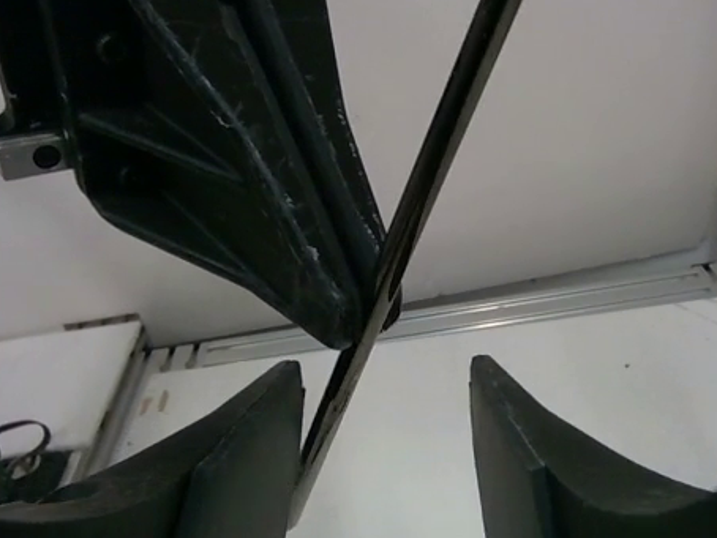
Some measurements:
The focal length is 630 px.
Prompt: Looking at this photo, is the spot at 11,95 farther from the camera than the spot at 362,120?
Response: No

Prompt: I want to know how far the spot at 345,459 is from the camera. In cm, please. Round it. Write numbers in words.
Response: Fifty-four centimetres

Prompt: Which of the spot at 253,103 and the spot at 21,212 is at the front, depth-wise?
Response: The spot at 253,103

Prompt: Let me know the depth of the spot at 605,134. In cm, please. Round it. Write numbers in words.
Response: Sixty-eight centimetres

Prompt: From the camera, how far is the spot at 460,276? In cm, please. Round it. Write numbers in words.
Response: Seventy-nine centimetres

Prompt: Quick check: how far is the spot at 345,459 from the spot at 362,120? In cm, please. Round it. Write numbers in words.
Response: Thirty-four centimetres

